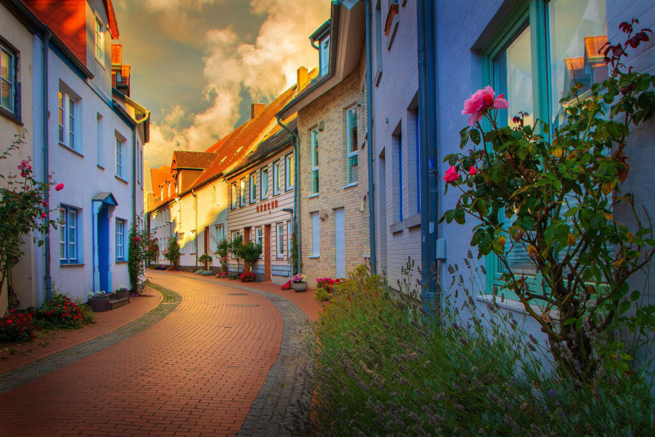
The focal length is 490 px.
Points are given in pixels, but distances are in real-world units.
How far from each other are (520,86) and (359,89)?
11369mm

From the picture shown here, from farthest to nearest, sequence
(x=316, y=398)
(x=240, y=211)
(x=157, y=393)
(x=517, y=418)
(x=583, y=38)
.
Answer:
(x=240, y=211)
(x=157, y=393)
(x=316, y=398)
(x=583, y=38)
(x=517, y=418)

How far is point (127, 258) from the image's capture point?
52.6ft

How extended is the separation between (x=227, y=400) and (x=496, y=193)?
3.73 m

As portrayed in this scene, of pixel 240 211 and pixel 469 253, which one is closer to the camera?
pixel 469 253

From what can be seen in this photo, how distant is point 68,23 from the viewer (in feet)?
41.0

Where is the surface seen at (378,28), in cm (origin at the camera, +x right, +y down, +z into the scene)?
(106, -394, 1012)

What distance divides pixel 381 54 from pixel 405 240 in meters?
4.73

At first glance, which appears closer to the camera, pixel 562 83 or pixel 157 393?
pixel 562 83

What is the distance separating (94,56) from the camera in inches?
519

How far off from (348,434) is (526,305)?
51.0 inches

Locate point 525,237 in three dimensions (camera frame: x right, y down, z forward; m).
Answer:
(1.18, 0.11, 2.90)

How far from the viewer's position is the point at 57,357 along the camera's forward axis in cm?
688

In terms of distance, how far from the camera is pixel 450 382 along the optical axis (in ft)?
8.18

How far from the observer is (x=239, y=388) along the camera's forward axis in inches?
213

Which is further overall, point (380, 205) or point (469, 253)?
point (380, 205)

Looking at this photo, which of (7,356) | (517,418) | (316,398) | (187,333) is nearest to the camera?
(517,418)

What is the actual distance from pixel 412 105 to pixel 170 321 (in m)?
7.17

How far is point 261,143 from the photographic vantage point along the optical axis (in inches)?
1046

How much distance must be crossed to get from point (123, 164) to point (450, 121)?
13.9 m

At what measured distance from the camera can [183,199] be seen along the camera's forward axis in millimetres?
36031

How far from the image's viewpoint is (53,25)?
1245cm

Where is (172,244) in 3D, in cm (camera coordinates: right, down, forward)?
(-1177, 194, 3703)
